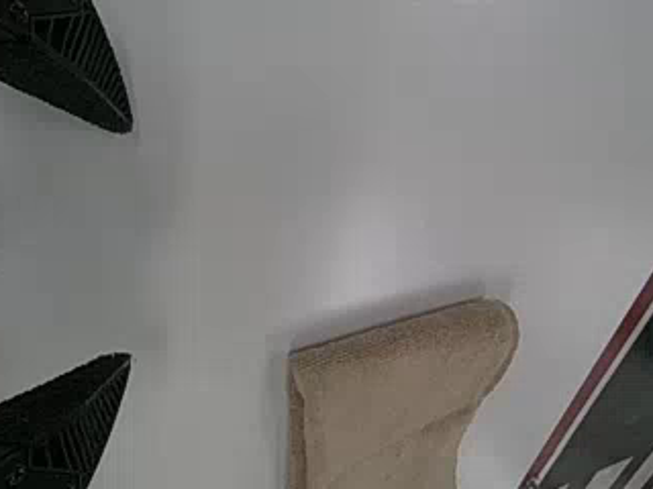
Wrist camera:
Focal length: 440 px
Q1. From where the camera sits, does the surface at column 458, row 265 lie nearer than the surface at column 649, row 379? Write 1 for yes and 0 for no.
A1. 1

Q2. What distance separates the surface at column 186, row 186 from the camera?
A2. Roughly 20.3 centimetres.

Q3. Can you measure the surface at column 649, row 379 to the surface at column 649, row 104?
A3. Roughly 383.3 centimetres in a straight line.

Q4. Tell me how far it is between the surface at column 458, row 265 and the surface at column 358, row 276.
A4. 8.3 centimetres

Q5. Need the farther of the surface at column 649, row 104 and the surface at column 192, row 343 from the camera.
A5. The farther one is the surface at column 649, row 104.

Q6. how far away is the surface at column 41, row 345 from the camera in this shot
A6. The depth is 20.7 centimetres.

